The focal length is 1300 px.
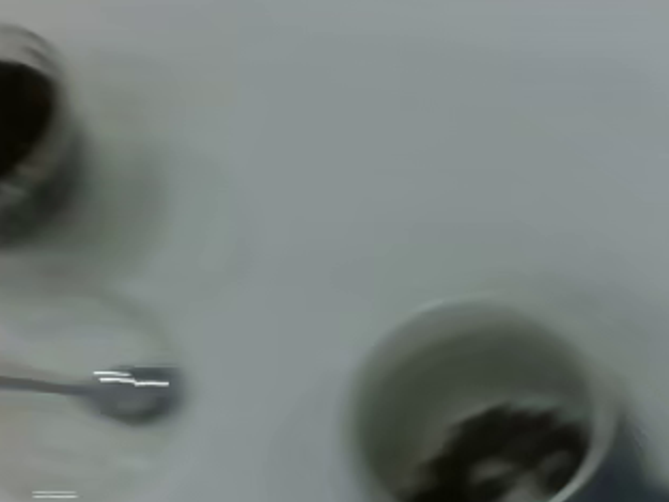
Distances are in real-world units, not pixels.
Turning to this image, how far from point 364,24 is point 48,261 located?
15.7cm

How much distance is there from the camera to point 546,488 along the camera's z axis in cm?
39.4

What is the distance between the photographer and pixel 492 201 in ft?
1.553

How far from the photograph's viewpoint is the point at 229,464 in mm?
449

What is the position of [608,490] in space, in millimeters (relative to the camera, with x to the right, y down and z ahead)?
(75, 66, 352)

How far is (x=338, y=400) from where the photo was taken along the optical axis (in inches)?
17.72

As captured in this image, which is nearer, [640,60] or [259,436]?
[259,436]

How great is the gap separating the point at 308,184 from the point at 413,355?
0.407 feet

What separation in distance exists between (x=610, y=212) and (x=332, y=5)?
6.03 inches

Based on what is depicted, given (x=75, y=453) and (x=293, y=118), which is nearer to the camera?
(x=75, y=453)

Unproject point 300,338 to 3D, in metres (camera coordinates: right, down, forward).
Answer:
(-0.012, 0.032, 0.466)

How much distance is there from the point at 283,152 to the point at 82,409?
12.5cm

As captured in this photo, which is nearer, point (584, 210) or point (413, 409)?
point (413, 409)

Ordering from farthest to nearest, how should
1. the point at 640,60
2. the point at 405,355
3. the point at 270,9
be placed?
1. the point at 270,9
2. the point at 640,60
3. the point at 405,355

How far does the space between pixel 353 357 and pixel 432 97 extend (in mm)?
112

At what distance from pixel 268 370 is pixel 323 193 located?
7.4cm

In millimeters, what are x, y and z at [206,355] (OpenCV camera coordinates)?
(-47, 38, 473)

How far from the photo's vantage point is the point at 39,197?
18.98 inches

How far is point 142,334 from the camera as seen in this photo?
1.591 feet

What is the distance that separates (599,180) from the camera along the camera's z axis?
46.6cm

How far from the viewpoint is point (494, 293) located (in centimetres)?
45.5

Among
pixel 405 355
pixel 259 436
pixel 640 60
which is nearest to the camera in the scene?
pixel 405 355

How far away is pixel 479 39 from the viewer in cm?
51.1
